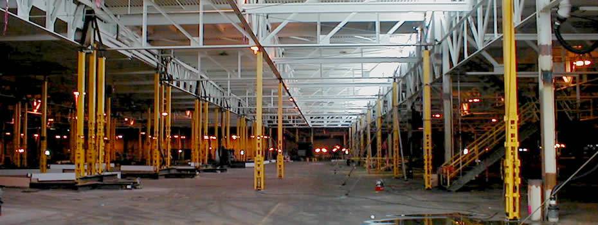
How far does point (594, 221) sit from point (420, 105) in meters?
21.3

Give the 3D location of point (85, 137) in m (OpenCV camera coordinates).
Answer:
(-14.44, 1.72, 38.53)

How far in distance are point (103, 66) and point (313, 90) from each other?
86.1 feet

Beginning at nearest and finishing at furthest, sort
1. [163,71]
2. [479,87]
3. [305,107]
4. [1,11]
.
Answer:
[1,11]
[479,87]
[163,71]
[305,107]

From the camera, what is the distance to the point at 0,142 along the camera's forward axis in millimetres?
53531

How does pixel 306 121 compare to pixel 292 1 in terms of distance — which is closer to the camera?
pixel 292 1

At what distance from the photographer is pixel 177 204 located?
1672 centimetres

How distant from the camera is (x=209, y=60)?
35375mm

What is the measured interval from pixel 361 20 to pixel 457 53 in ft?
14.4

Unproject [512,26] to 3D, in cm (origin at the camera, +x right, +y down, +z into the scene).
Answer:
(480, -194, 1276)

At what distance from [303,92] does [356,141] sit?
53.7 feet

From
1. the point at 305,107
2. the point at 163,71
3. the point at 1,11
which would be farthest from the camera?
the point at 305,107

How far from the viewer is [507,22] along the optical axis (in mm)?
12820

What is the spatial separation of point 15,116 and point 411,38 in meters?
25.6

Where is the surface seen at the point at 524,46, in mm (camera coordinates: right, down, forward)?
(8565, -2505, 21609)

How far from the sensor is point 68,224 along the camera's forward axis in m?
12.4

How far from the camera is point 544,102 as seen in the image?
41.0ft

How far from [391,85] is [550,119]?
2336cm

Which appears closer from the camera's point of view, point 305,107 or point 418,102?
point 418,102

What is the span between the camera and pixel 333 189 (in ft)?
74.5

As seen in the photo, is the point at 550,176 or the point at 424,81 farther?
the point at 424,81

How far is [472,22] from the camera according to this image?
1898cm

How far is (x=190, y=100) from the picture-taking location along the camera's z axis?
1843 inches
